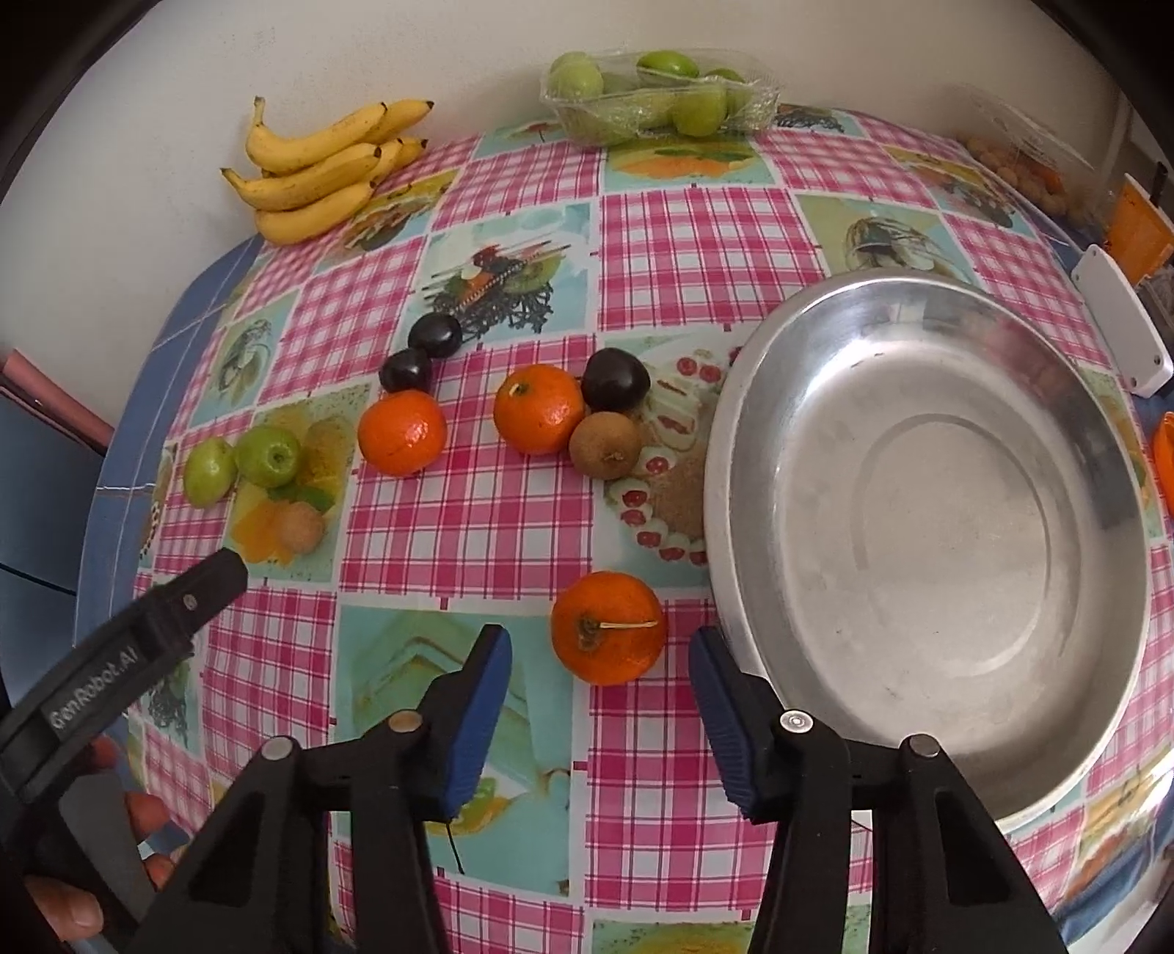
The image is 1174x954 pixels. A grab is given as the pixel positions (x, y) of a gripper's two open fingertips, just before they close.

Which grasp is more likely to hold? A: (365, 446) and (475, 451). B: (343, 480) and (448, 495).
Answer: A

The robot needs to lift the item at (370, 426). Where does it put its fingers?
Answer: [[376, 498], [461, 393]]

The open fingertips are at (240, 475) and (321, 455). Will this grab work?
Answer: Yes

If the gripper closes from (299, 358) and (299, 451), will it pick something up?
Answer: No

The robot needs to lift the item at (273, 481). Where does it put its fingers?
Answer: [[265, 512], [287, 425]]

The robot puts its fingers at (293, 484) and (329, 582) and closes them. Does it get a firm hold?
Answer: No

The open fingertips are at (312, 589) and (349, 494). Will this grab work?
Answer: No

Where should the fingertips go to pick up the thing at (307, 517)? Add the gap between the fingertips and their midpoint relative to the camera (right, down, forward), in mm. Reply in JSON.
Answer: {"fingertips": [[295, 575], [325, 489]], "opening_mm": 47, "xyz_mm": [-146, 7, 196]}

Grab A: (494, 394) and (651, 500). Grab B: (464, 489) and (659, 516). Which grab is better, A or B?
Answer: A

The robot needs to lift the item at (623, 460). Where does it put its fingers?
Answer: [[484, 425], [671, 442]]

